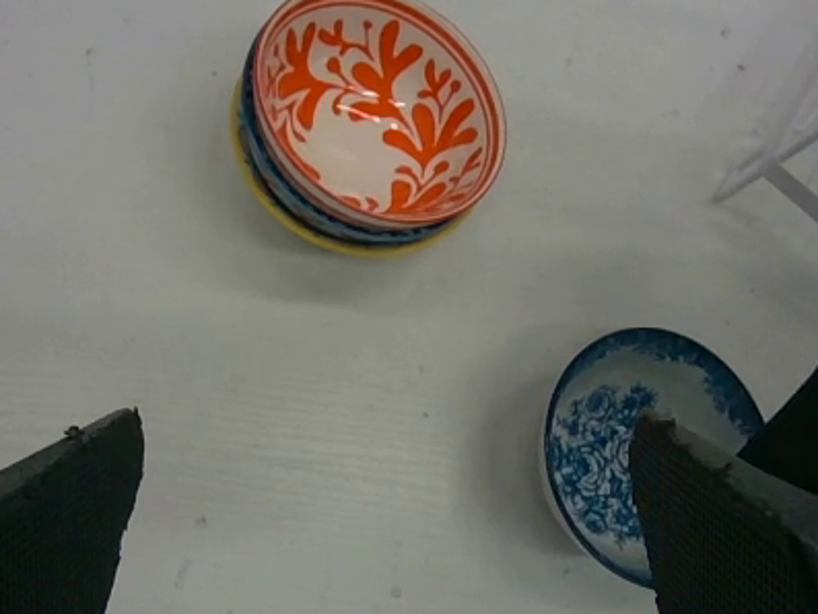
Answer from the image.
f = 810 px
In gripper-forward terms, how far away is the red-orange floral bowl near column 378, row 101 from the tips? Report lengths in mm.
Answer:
262mm.
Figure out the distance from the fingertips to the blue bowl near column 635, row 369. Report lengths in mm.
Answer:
274mm.
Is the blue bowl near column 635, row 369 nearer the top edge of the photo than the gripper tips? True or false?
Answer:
True.
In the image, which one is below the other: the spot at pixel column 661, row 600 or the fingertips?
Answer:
The spot at pixel column 661, row 600.
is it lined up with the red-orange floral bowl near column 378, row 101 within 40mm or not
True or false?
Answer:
False.
